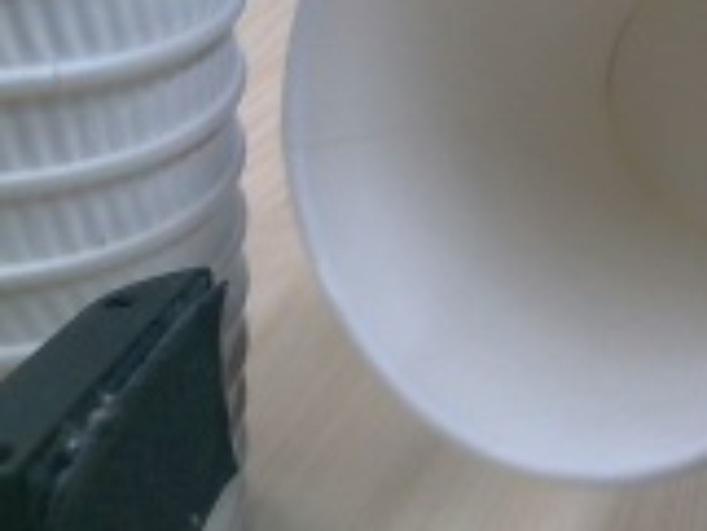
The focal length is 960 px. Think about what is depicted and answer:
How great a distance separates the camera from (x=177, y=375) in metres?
0.087

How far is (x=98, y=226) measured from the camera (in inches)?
5.70

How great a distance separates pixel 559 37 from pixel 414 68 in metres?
0.033

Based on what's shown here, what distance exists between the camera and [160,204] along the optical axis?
0.152 metres

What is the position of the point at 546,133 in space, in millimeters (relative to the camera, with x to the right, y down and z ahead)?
(33, -22, 160)

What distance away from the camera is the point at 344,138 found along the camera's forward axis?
13.4 centimetres

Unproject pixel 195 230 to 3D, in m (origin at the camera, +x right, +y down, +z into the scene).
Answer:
(-0.025, -0.006, 0.161)

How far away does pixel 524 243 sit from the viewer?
0.495 feet

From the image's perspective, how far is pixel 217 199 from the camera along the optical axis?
16.4 cm

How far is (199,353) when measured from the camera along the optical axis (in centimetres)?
9.2

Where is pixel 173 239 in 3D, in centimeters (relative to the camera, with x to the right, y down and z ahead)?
(-2.7, -0.4, 15.6)

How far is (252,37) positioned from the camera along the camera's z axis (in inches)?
19.67

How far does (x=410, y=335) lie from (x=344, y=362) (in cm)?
16.5

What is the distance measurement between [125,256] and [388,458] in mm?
133

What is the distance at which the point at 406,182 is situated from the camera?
0.462ft

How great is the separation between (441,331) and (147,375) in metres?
0.060

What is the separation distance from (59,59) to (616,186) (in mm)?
94
